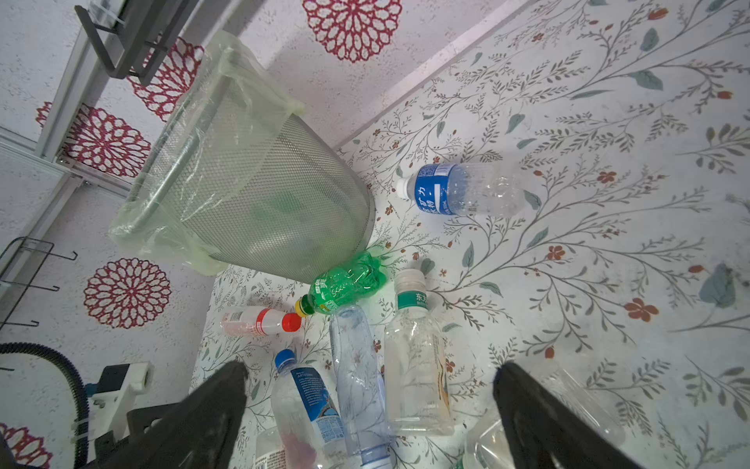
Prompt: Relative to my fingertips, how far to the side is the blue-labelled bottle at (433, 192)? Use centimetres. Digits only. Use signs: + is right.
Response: 7.6

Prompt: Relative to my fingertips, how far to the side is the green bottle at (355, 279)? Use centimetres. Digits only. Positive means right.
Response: -2.6

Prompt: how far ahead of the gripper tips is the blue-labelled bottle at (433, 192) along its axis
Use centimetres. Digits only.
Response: 25.6

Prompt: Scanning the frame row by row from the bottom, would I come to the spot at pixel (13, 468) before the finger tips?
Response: yes

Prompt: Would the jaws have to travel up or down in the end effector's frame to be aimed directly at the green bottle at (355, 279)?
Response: down

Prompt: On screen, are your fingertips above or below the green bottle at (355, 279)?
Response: below

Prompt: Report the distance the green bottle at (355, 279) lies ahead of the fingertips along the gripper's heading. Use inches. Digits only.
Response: 9.6

